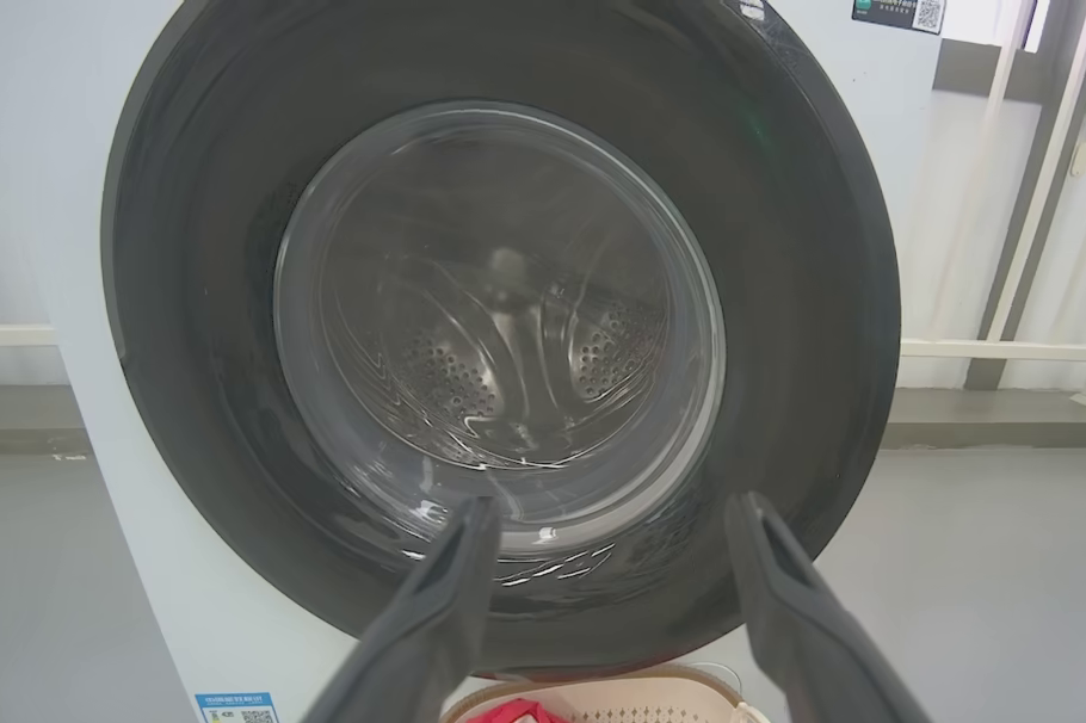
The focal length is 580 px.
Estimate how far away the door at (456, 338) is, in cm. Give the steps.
True size ≈ 46.8 cm
Endpoints: (113, 338), (899, 338)
Apparent size = 899 - 113 = 786 px
Distance = focal length × true size / apparent size = 580 × 46.8 / 786 = 34.5 cm
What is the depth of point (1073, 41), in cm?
117.4
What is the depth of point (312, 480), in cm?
42.1
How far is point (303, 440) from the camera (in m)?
0.420
